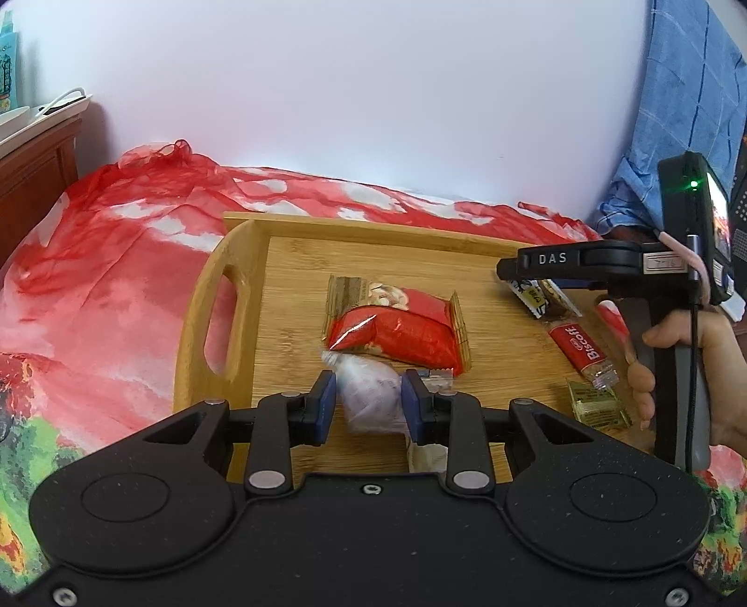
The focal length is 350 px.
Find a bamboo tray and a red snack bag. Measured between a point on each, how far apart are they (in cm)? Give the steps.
Bamboo tray: pixel (278, 262), depth ≈ 26.6 cm
Red snack bag: pixel (408, 325), depth ≈ 19.0 cm
Offset across the image ≈ 10.2 cm
Depth offset = 26.6 − 19.0 = 7.6 cm
Distance = √(offset across the image² + depth offset²) = √(10.2² + 7.6²) = 12.7 cm
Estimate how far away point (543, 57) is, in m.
0.418
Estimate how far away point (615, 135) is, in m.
0.510
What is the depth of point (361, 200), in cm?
41.8
